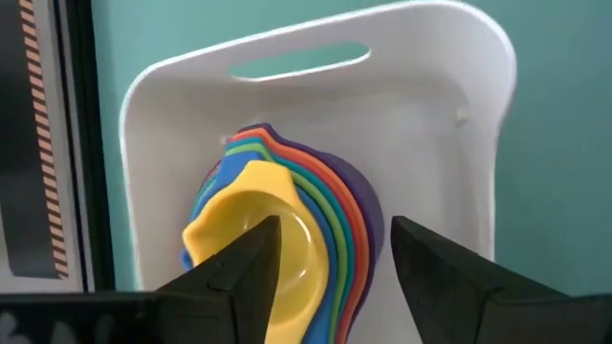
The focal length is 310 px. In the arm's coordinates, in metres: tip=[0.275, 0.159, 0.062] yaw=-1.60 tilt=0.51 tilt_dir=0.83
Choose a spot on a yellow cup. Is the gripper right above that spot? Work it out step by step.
Yellow cup: pixel (297, 238)
Going straight down, the gripper lands at: (337, 228)
Offset right in the picture ≈ -0.015 m
Offset up in the picture ≈ -0.004 m
Picture right, in the arm's axes = (cos(yaw), sin(yaw)) = (cos(-1.60), sin(-1.60)) = (-0.029, -1.000)
Picture up, in the arm's axes = (-sin(yaw), cos(yaw)) = (1.000, -0.029)
Move = offset right · picture right + offset up · picture up = -0.015 · (-0.029, -1.000) + (-0.004) · (1.000, -0.029) = (-0.004, 0.015) m
Goal = tip + move = (0.275, 0.159) + (-0.004, 0.015) = (0.271, 0.174) m
Length of the move = √((-0.004)² + 0.015²) = 0.016 m
Lined up (within 0.02 m)? 0.016 < 0.02, so yes
